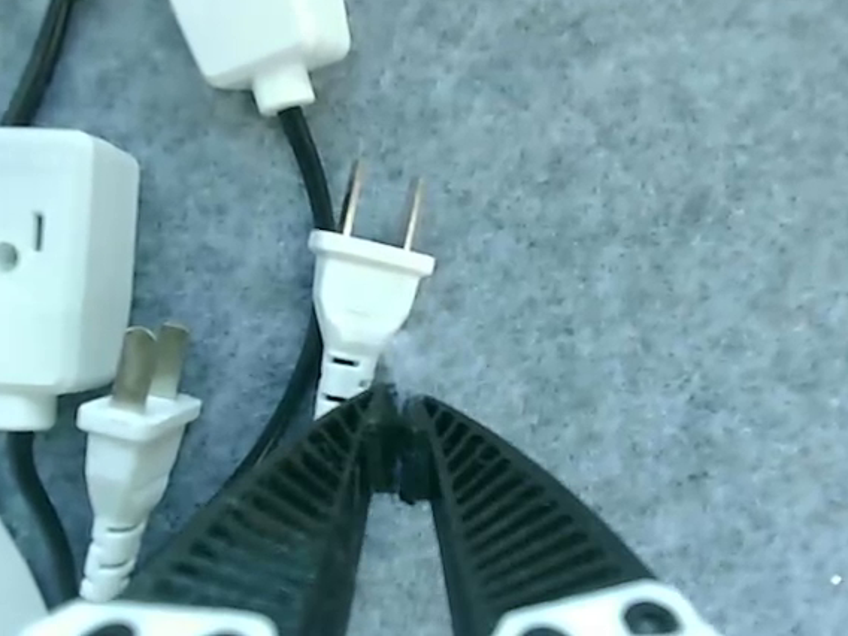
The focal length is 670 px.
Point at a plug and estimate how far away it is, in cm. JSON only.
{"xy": [48, 196], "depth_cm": 12.3}
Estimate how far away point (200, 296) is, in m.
0.141
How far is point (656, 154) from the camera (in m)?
0.143
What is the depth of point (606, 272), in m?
0.141
